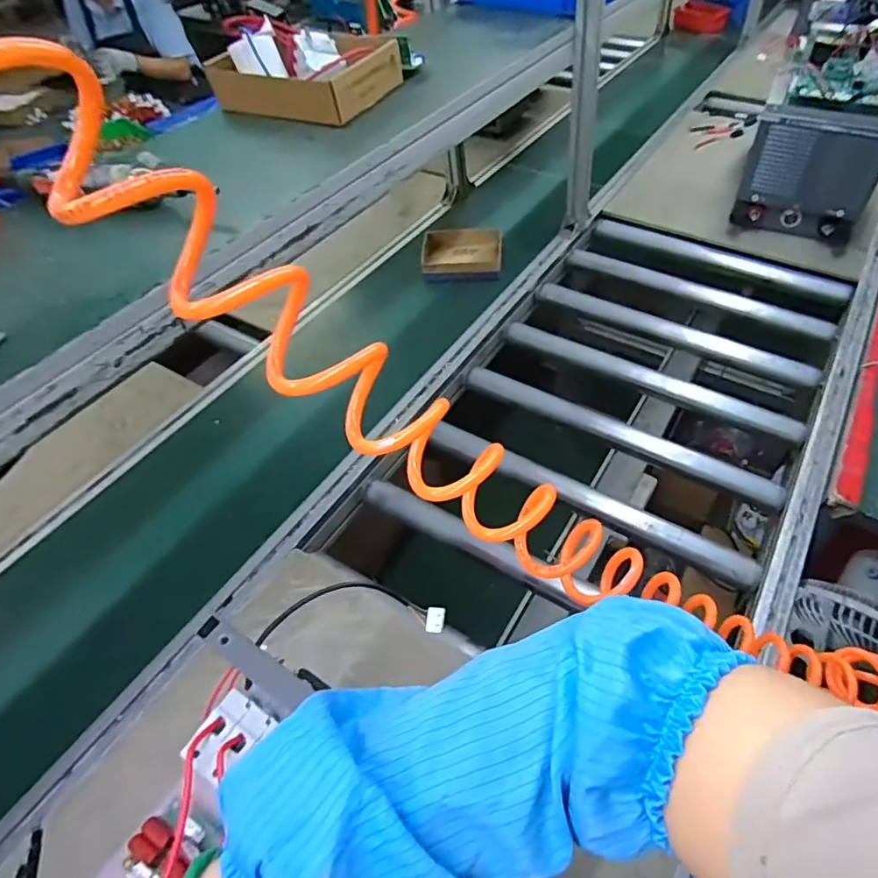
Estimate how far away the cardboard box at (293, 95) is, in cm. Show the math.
Opposite edges: (213, 95), (401, 64)
True size ~ 27.6 cm
Size in pixels = sqrt((401 - 213)**2 + (95 - 64)**2) = 191 px
Focal length ~ 540 px
Distance from the camera = focal length * true size / size in pixels = 540 * 27.6 / 191 = 78.0 cm
